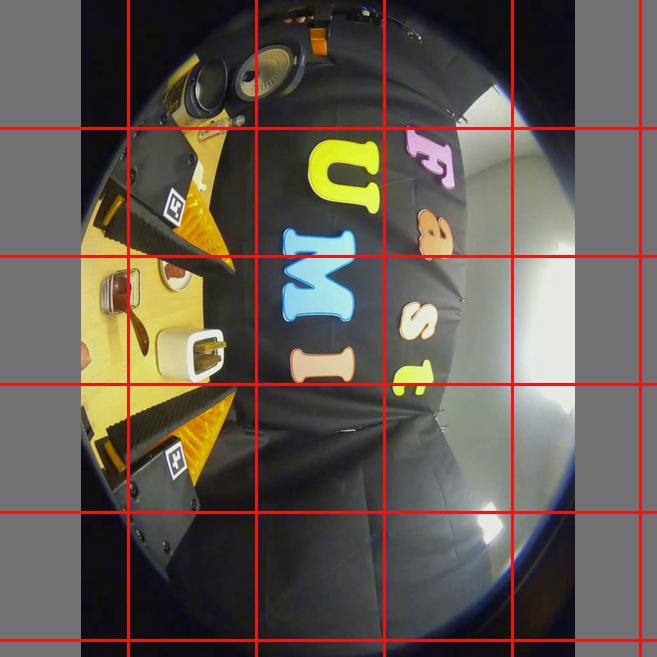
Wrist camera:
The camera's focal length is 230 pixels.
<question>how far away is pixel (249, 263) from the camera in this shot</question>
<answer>approx. 76.9 centimeters</answer>
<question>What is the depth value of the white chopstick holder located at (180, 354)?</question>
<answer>approx. 38.6 centimeters</answer>
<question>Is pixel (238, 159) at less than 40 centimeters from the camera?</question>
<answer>no</answer>
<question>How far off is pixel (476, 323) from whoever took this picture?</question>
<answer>approx. 126.0 centimeters</answer>
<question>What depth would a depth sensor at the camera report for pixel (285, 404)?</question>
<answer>approx. 92.2 centimeters</answer>
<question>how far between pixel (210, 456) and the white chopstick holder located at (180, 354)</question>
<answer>approx. 58.6 centimeters</answer>
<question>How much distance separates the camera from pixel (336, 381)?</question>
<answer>approx. 95.5 centimeters</answer>
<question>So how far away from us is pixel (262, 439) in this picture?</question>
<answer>approx. 86.2 centimeters</answer>
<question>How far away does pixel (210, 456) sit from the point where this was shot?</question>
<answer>approx. 67.8 centimeters</answer>
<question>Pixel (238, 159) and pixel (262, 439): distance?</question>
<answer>approx. 124.2 centimeters</answer>
